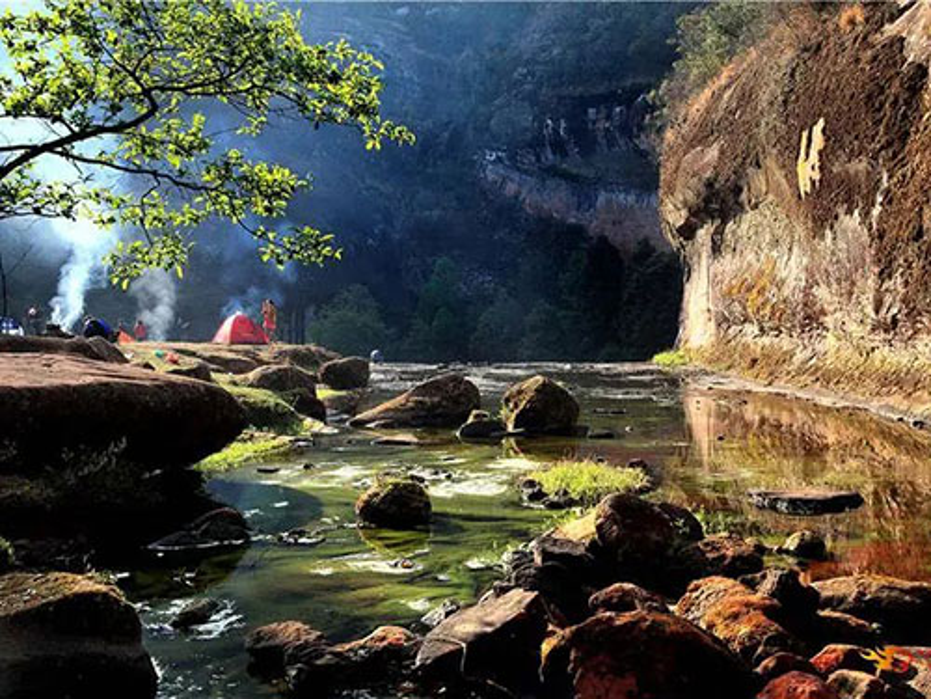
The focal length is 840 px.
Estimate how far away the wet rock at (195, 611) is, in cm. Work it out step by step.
Opposite edges: (170, 621), (220, 606)
Real span ≈ 41.1 cm
Span in the image = √((220 - 170)² + (621 - 606)²) = 52 px
Depth = focal length × real span / span in the image = 840 × 41.1 / 52 = 663.9 cm
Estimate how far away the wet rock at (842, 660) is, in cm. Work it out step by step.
Opposite edges: (811, 664), (871, 661)
Real span ≈ 35.1 cm
Span in the image = √((871 - 811)² + (664 - 661)²) = 60 px
Depth = focal length × real span / span in the image = 840 × 35.1 / 60 = 491.4 cm
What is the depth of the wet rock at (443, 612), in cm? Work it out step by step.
Opposite edges: (423, 624), (457, 601)
Real span ≈ 32.2 cm
Span in the image = √((457 - 423)² + (624 - 601)²) = 41 px
Depth = focal length × real span / span in the image = 840 × 32.2 / 41 = 659.7 cm
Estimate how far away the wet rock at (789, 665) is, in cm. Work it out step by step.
Opposite edges: (755, 670), (810, 662)
Real span ≈ 32.0 cm
Span in the image = √((810 - 755)² + (670 - 662)²) = 56 px
Depth = focal length × real span / span in the image = 840 × 32.0 / 56 = 480.0 cm
